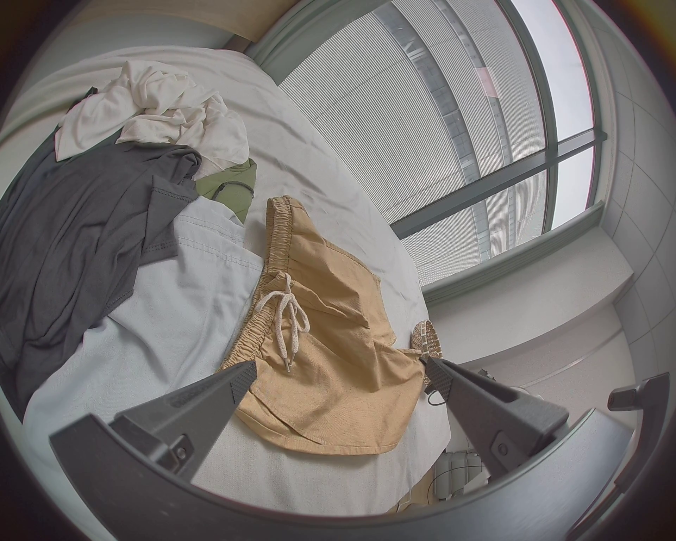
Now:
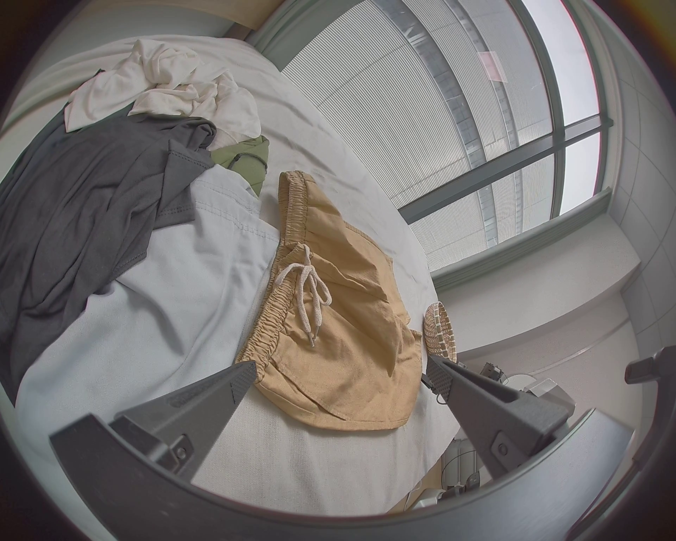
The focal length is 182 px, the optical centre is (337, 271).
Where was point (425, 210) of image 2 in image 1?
[419, 225]
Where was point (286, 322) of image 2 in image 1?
[263, 347]
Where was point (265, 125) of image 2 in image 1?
[255, 146]
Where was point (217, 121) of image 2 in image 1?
[203, 148]
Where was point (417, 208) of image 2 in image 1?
[410, 223]
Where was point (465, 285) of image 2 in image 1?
[457, 299]
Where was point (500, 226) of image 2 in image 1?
[493, 239]
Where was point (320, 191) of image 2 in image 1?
[305, 217]
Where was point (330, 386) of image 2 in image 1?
[304, 410]
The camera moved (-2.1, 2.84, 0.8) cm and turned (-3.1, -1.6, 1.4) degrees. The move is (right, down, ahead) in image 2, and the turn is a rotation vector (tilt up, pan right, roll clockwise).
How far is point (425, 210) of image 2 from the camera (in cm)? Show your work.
Same point in image 1: (419, 225)
Lens distortion: too large to triangulate
Estimated depth ≈ 130.4 cm
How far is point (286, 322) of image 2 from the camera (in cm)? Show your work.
Same point in image 1: (263, 347)
Lens distortion: too large to triangulate
Estimated depth ≈ 20.0 cm
